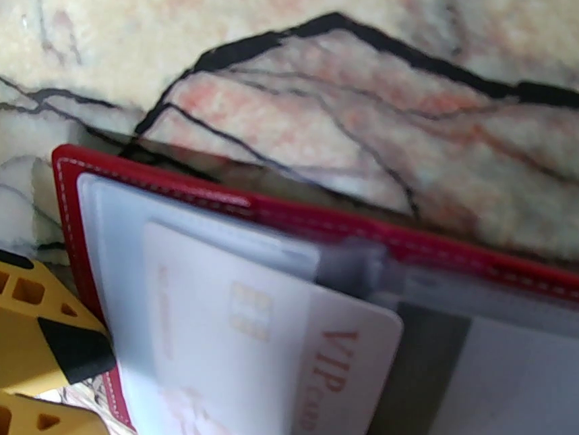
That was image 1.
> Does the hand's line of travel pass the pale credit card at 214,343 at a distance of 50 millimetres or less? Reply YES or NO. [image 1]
YES
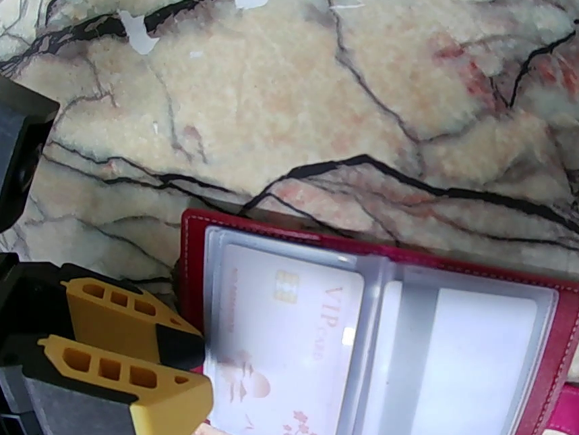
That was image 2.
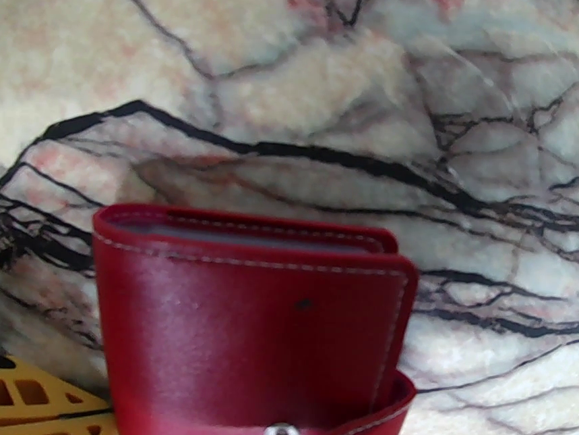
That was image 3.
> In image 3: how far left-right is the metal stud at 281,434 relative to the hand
It's 13 millimetres left.
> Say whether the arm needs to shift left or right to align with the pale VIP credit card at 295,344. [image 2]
I'm going with left.
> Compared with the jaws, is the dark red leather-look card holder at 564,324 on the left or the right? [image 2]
Right, I think.
